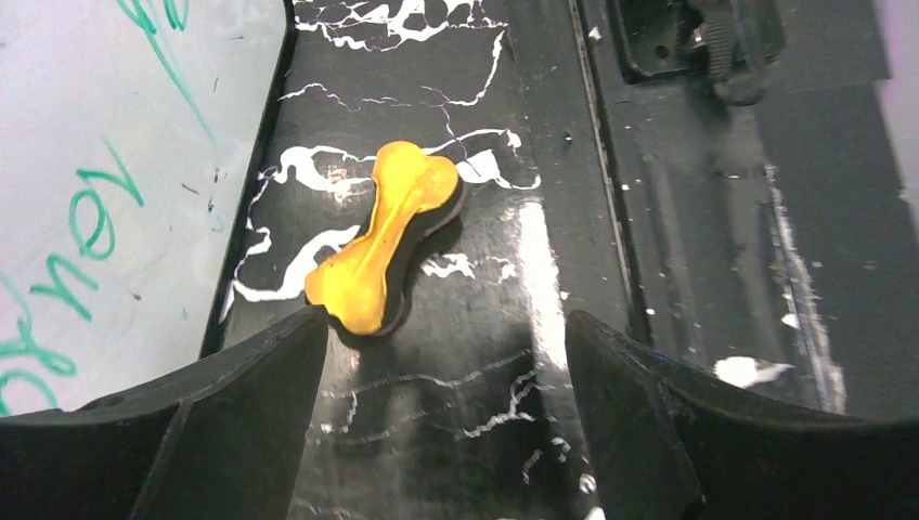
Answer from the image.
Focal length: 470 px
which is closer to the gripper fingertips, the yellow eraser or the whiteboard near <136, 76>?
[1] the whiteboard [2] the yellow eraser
2
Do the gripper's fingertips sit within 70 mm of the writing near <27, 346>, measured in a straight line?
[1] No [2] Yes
1
